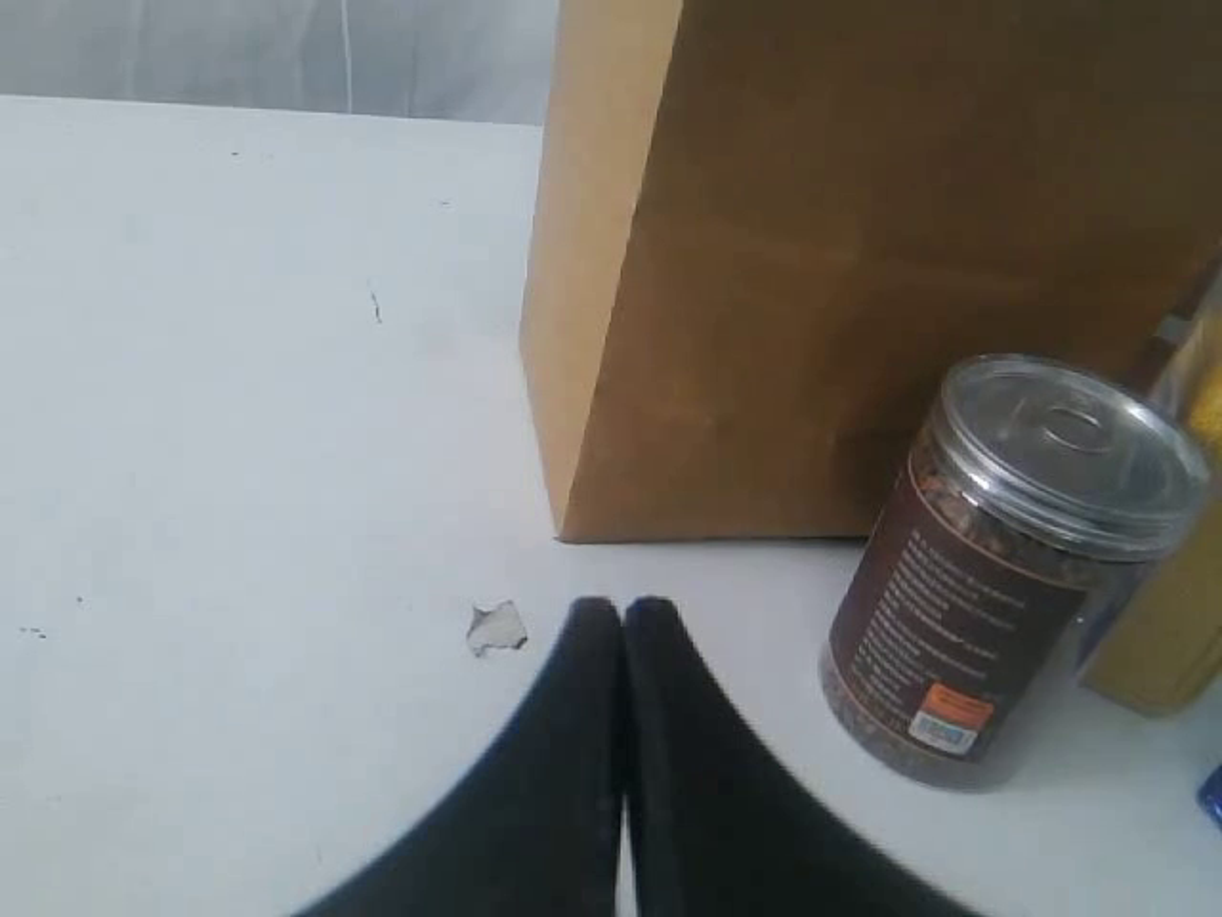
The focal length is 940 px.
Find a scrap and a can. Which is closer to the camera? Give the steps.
Scrap: at (499, 627), depth ≈ 32.5 cm
Can: at (1012, 562), depth ≈ 25.2 cm
Compare the depths: 25.2 < 32.5
Closer: can
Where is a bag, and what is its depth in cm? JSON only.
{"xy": [860, 251], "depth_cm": 29.2}
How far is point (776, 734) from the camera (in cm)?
31.1
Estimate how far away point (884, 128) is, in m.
0.266
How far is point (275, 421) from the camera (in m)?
0.393
